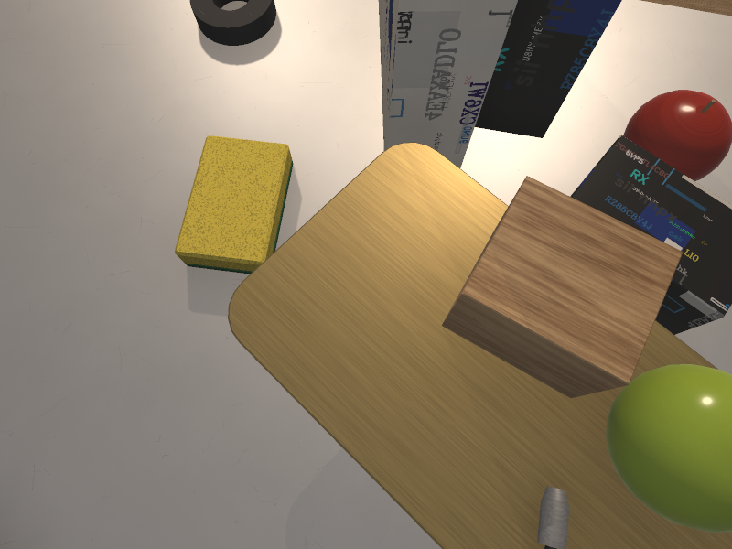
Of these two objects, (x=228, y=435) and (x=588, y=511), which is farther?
(x=228, y=435)

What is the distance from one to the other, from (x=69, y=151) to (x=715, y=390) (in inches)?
17.15

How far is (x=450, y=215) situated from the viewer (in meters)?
0.27

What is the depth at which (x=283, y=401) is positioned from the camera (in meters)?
0.32

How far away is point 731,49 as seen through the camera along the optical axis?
0.41 metres

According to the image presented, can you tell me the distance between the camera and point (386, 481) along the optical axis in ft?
0.75

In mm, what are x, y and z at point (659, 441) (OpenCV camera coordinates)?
(112, 64, 187)

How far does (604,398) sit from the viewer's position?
0.24 metres

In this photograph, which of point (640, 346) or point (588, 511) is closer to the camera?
point (640, 346)

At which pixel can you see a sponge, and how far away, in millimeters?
(235, 205), 336 millimeters

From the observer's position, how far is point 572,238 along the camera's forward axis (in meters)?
0.21

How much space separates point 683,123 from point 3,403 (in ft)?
1.57

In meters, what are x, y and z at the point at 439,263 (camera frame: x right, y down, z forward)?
(0.040, -0.006, 0.265)

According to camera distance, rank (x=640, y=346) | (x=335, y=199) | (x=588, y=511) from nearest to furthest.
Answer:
(x=640, y=346)
(x=588, y=511)
(x=335, y=199)

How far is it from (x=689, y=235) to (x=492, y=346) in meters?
0.13

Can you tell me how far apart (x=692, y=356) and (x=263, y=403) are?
24.6 centimetres

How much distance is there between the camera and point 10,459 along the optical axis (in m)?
0.30

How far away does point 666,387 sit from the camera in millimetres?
195
